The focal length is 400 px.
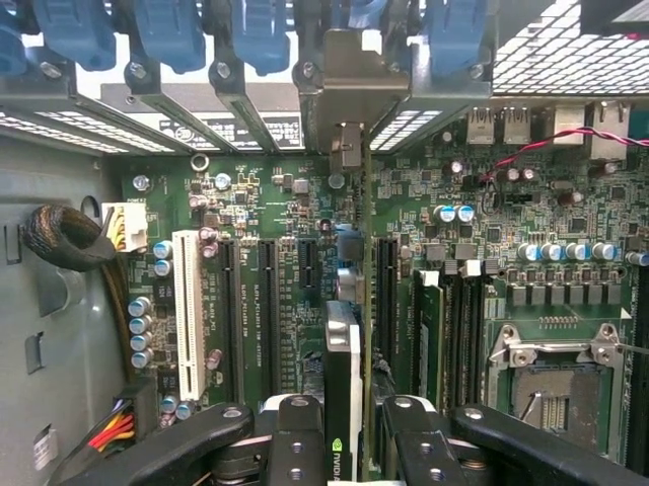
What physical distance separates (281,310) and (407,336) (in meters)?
0.07

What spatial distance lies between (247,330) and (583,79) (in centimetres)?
18.6

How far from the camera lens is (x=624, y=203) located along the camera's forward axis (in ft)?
0.69

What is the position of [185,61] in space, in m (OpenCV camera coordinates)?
(-0.031, -0.041, 0.087)

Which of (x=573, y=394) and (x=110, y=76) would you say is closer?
(x=110, y=76)

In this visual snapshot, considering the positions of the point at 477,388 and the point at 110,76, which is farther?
the point at 477,388

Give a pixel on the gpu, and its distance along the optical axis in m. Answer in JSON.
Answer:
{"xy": [343, 390], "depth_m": 0.126}

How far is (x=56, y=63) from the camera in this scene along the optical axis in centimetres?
9.3

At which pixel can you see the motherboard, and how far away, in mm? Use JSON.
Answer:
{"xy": [487, 212], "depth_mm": 209}

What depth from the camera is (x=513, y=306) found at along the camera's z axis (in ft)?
0.70

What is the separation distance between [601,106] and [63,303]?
9.78 inches

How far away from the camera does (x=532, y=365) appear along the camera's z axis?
217 millimetres

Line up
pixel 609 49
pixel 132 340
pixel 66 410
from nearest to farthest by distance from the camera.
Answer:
1. pixel 609 49
2. pixel 66 410
3. pixel 132 340

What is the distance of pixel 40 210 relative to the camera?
0.15m

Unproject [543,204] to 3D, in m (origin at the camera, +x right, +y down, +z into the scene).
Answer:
(0.116, -0.023, 0.210)

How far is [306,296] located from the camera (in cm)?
21.2

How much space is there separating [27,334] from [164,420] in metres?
0.09

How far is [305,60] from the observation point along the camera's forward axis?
0.310 ft

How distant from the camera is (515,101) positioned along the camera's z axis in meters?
0.18
